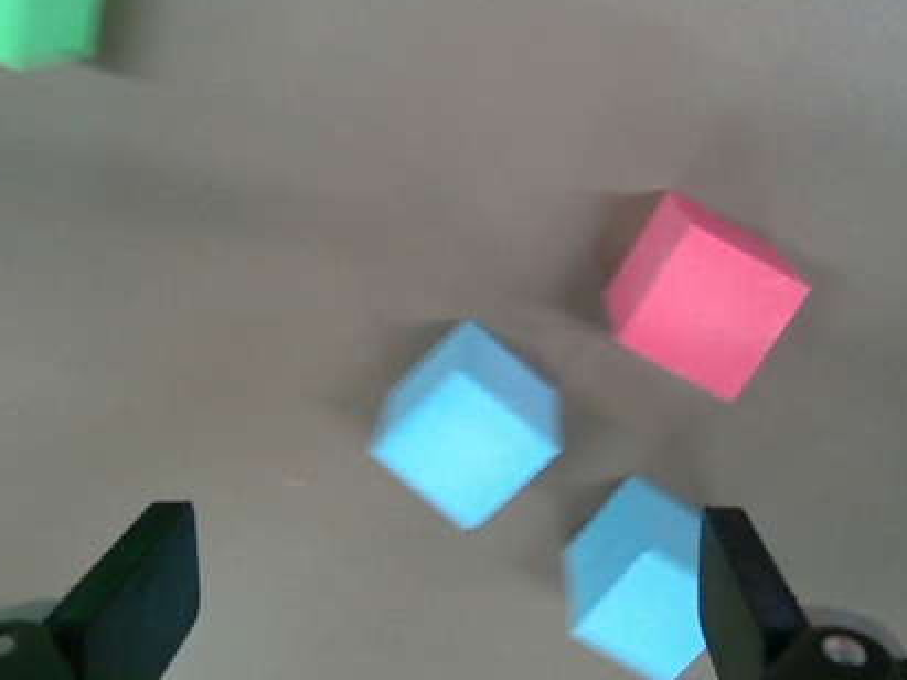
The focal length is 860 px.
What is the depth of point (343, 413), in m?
0.451
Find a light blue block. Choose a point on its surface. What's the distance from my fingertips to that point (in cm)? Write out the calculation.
Where the fingertips would meet: at (447, 553), depth ≈ 16.4 cm
Light blue block: at (634, 561), depth ≈ 39.9 cm
Ahead = object depth - fingertip depth = 39.9 - 16.4 = 23.5 cm
Right of the fingertips ≈ 7.3 cm
Down from the fingertips ≈ 9.3 cm
Total distance = √(ahead² + right² + down²) = √(23.5² + 7.3² + 9.3²) = 26.3 cm
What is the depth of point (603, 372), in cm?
44.1
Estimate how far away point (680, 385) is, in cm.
44.1
